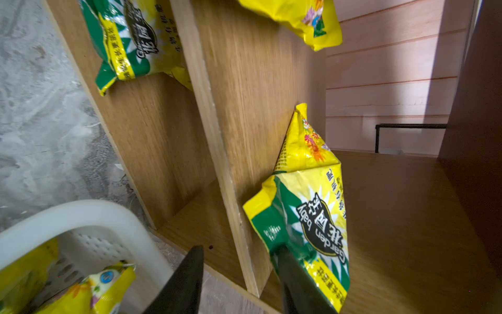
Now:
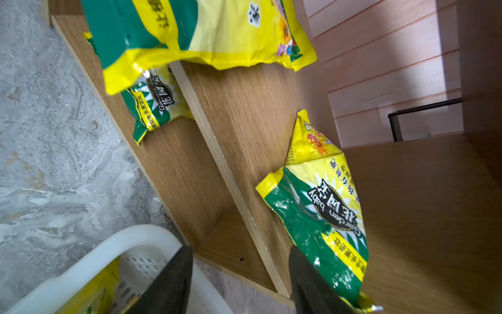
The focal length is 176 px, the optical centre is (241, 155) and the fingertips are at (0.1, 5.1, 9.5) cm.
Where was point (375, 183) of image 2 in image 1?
[355, 190]
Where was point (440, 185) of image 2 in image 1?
[414, 204]
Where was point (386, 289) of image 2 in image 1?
[359, 301]
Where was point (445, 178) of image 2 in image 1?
[419, 197]
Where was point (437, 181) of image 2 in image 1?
[411, 199]
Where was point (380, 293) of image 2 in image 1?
[352, 304]
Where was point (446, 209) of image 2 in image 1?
[418, 227]
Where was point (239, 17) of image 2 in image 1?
out of view
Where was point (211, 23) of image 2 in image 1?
out of view
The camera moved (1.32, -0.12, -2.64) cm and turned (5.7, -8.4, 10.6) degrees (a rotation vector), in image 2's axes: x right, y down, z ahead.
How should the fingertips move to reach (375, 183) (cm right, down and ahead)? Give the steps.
In image 1: (355, 190)
Lens distortion: small
With the camera's turn undone = (355, 190) rotated by (-5.7, 8.4, -10.6) degrees = (406, 186)
Shift in x = 406 − 375 = 31 px
Pixels from centre = 406 − 241 = 165 px
Depth = (focal length × move right − pixels from centre × move ahead) ÷ shift = (176 × 1.32 − 165 × (-2.64)) ÷ 31 = (232.32 − (-435.6)) ÷ 31 = 667.92 ÷ 31 = 21.5 cm
Right of the camera ≈ 16.4 cm
Down from the camera ≈ 3.2 cm
From the fingertips = (right, down, depth) − fingertips = (16.4, 3.2, 21.5) − (0.1, 5.1, 9.5) = (16.3, -1.9, 12.0) cm
Would the fingertips close on that exact spot? no
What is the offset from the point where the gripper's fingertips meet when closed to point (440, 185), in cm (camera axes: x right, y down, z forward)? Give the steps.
In image 1: (414, 204)
Lens distortion: small
With the camera's turn undone = (414, 204) rotated by (-5.7, 8.4, -10.6) degrees = (490, 192)
Shift in x = 490 − 440 = 50 px
Pixels from centre = 490 − 241 = 249 px
Depth = (focal length × move right − pixels from centre × move ahead) ÷ shift = (176 × 1.32 − 249 × (-2.64)) ÷ 50 = (232.32 − (-657.36)) ÷ 50 = 889.68 ÷ 50 = 17.8 cm
Right of the camera ≈ 20.2 cm
Down from the camera ≈ 2.9 cm
From the fingertips = (right, down, depth) − fingertips = (20.2, 2.9, 17.8) − (0.1, 5.1, 9.5) = (20.1, -2.2, 8.3) cm
Would the fingertips close on that exact spot? no
